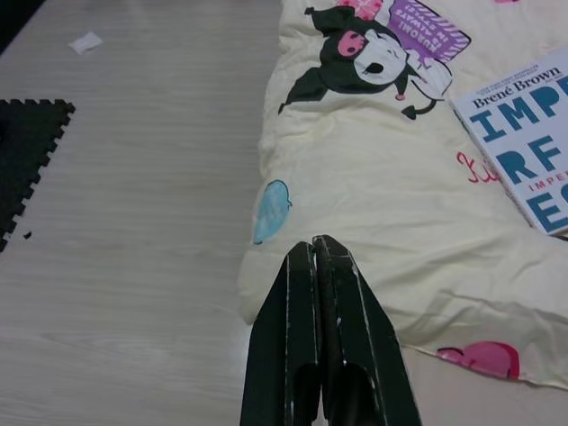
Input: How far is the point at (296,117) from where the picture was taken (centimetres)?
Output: 49 centimetres
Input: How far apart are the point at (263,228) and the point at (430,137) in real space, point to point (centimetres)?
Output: 23 centimetres
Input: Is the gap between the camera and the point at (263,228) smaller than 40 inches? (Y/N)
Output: Y
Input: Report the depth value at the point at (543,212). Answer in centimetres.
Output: 38 centimetres
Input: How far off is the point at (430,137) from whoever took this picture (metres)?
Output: 0.42 metres
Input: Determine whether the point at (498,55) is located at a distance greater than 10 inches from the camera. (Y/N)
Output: Y
